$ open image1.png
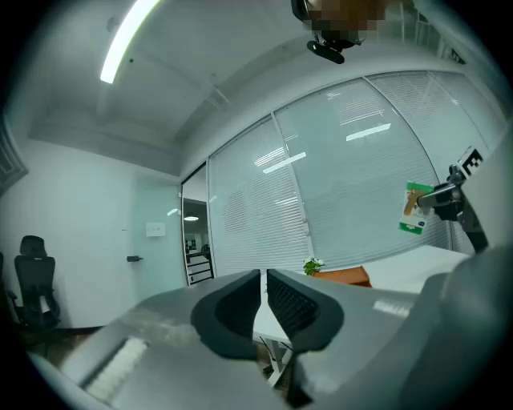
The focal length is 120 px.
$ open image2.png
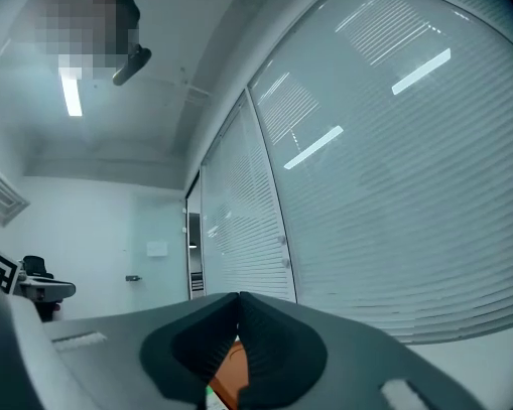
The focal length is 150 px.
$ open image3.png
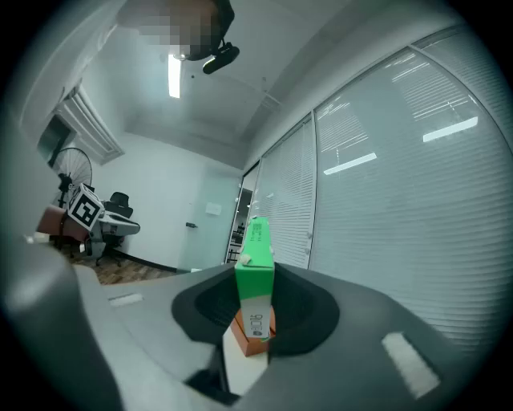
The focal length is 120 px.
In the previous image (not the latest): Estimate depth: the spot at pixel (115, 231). It's roughly 161.2cm from the lens.
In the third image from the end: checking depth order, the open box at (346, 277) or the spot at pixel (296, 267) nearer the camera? Closer: the open box at (346, 277)
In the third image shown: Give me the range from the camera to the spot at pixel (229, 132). It's roughly 266.4cm from the lens.
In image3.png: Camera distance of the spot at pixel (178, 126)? It's about 216.8cm away.
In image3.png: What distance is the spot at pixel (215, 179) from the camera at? The spot at pixel (215, 179) sits about 245.3cm away.
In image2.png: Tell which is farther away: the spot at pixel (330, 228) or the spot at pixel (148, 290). I'd go with the spot at pixel (148, 290).
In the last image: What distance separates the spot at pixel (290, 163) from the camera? Close to 113.5cm.
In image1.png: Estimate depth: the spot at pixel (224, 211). Approximately 130.9cm.
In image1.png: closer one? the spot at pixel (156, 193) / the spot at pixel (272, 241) Looks like the spot at pixel (272, 241).
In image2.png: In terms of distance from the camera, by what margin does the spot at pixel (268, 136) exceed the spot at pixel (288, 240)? It's 17.4cm farther away.
